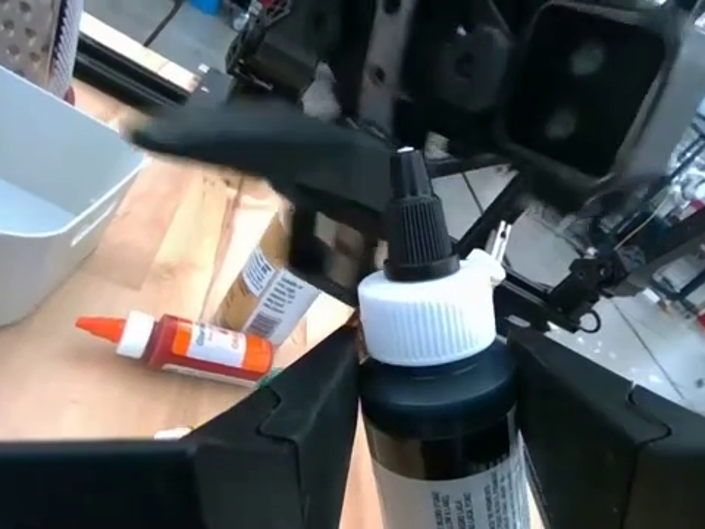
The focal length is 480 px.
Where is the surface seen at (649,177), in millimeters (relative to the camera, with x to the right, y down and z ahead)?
(90, -26, 136)

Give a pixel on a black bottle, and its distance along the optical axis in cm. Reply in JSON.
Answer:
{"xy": [425, 397], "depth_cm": 8.5}

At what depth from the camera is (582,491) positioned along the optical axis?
0.07 metres

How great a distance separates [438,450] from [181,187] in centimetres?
45.6

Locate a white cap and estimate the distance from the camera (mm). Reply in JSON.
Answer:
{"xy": [425, 312], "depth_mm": 85}

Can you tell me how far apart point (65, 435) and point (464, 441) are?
25.7 cm

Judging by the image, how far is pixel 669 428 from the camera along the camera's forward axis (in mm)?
57

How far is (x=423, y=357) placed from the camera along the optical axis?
0.09m

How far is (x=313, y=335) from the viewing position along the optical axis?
433 millimetres

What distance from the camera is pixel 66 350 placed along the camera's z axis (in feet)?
0.98

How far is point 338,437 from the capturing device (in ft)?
0.27

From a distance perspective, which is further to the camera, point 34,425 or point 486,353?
point 34,425

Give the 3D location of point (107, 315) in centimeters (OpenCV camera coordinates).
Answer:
(-16.4, 3.4, 33.4)

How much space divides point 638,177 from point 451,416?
9.7 cm

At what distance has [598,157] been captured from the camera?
0.424 feet

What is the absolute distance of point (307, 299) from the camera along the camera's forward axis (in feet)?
1.14

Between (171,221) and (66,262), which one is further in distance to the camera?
(171,221)

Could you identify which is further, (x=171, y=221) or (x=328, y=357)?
(x=171, y=221)

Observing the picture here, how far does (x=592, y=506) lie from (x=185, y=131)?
9.9 cm
